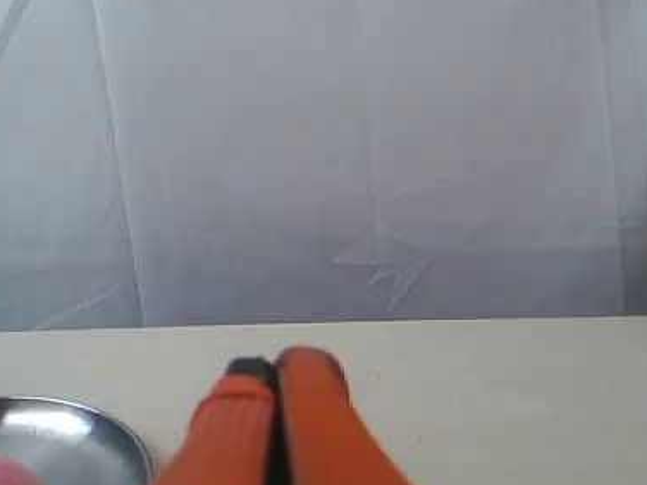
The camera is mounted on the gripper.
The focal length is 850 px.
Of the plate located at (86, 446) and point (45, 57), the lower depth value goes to the plate located at (86, 446).
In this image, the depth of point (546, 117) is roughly seventy-five centimetres.
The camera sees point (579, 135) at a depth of seventy-six centimetres.
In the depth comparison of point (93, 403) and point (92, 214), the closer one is point (93, 403).
